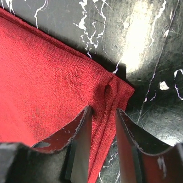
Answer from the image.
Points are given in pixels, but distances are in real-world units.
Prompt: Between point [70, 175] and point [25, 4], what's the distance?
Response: 15.6 cm

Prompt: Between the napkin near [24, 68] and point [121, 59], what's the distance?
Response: 10.4 cm

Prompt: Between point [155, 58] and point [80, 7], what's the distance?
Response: 6.7 cm

